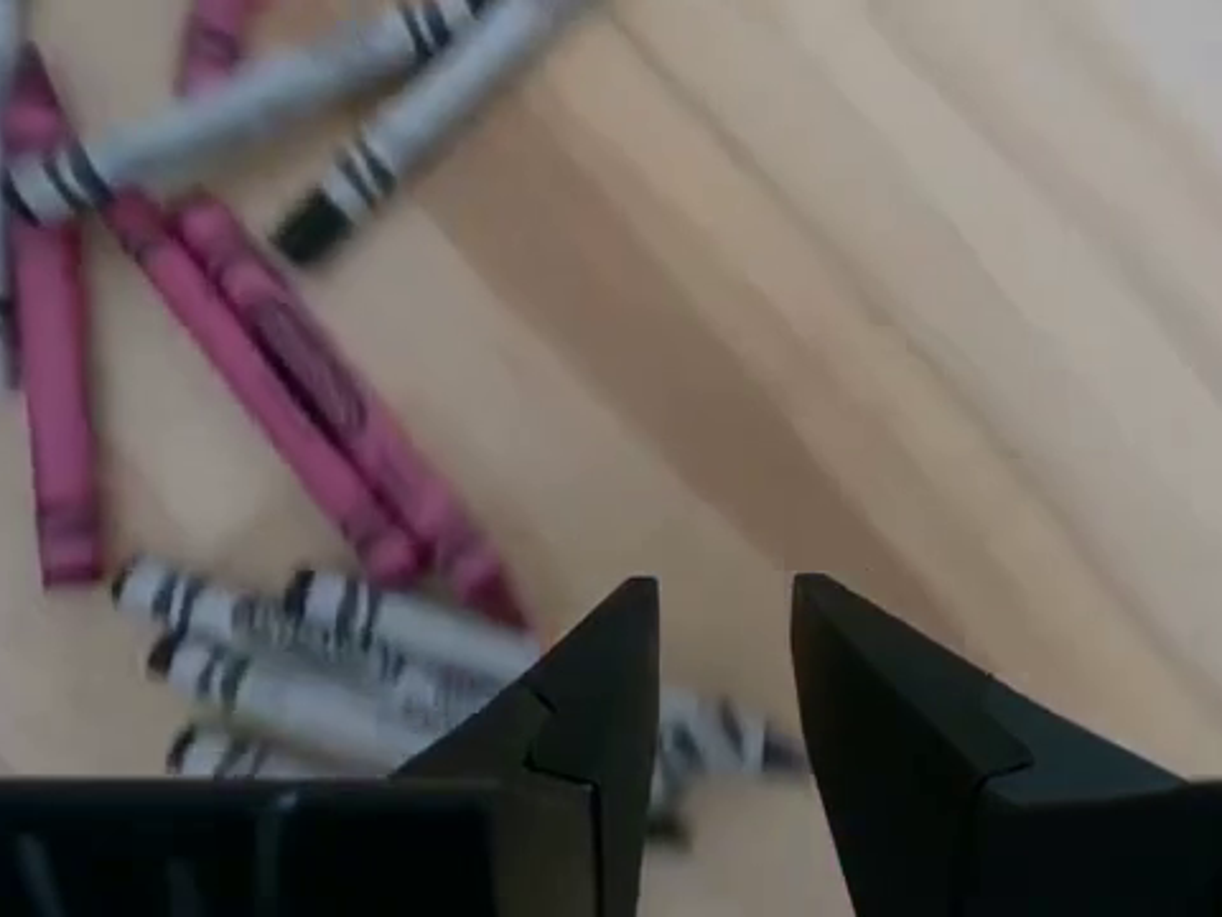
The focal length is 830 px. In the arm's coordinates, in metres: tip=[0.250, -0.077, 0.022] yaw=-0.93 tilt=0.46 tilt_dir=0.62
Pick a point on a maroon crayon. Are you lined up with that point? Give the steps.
Maroon crayon: at (47, 245)
Going straight down, the gripper lands at: (716, 591)
Offset right in the picture: about -0.110 m
Offset up in the picture: about 0.056 m
Picture right, in the arm's axes = (cos(yaw), sin(yaw)) = (cos(-0.93), sin(-0.93)) = (0.598, -0.802)
Picture up, in the arm's axes = (-sin(yaw), cos(yaw)) = (0.802, 0.598)
Move = offset right * picture right + offset up * picture up = -0.110 * (0.598, -0.802) + 0.056 * (0.802, 0.598) = (-0.021, 0.122) m
Goal = tip + move = (0.250, -0.077) + (-0.021, 0.122) = (0.229, 0.045) m
Length of the move = sqrt((-0.021)^2 + 0.122^2) = 0.124 m
Lined up (within 0.02 m)? 0.124 >= 0.02, so no
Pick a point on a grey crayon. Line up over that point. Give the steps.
Grey crayon: at (421, 115)
Going straight down, the gripper lands at: (716, 591)
Offset right in the picture: about -0.049 m
Offset up in the picture: about 0.079 m
Picture right, in the arm's axes = (cos(yaw), sin(yaw)) = (cos(-0.93), sin(-0.93)) = (0.598, -0.802)
Picture up, in the arm's axes = (-sin(yaw), cos(yaw)) = (0.802, 0.598)
Move = offset right * picture right + offset up * picture up = -0.049 * (0.598, -0.802) + 0.079 * (0.802, 0.598) = (0.034, 0.087) m
Goal = tip + move = (0.250, -0.077) + (0.034, 0.087) = (0.284, 0.010) m
Length of the move = sqrt(0.034^2 + 0.087^2) = 0.093 m
Lined up to begin with (within 0.02 m)? 0.093 >= 0.02, so no
